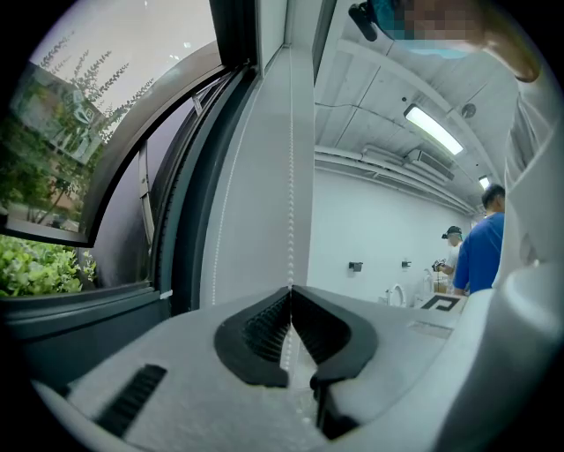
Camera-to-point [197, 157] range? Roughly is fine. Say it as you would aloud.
twenty-four centimetres
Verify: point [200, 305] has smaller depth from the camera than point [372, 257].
yes
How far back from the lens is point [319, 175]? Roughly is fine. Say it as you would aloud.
one hundred ninety-six centimetres
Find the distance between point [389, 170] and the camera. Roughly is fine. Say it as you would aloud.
one hundred seventy-two centimetres
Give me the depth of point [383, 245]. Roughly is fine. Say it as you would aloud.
one hundred eighty-two centimetres
